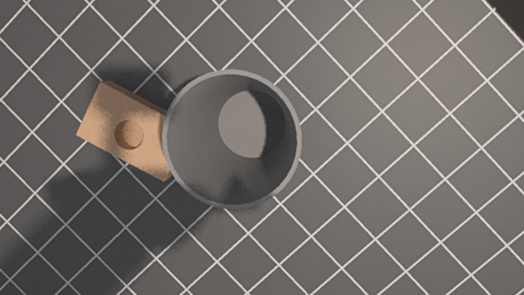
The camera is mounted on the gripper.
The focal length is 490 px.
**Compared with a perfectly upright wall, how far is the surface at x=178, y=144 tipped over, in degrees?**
8

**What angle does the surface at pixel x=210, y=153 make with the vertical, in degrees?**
8

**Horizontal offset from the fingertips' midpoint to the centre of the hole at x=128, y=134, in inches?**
5.4

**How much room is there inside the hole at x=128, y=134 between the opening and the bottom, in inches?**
0.7

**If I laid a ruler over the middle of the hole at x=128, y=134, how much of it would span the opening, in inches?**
1.0

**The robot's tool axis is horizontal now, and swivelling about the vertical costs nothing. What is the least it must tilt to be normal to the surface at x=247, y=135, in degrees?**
90

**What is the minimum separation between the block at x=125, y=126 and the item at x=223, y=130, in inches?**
0.6

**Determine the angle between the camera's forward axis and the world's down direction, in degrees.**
11

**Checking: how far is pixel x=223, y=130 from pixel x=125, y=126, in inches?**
3.4

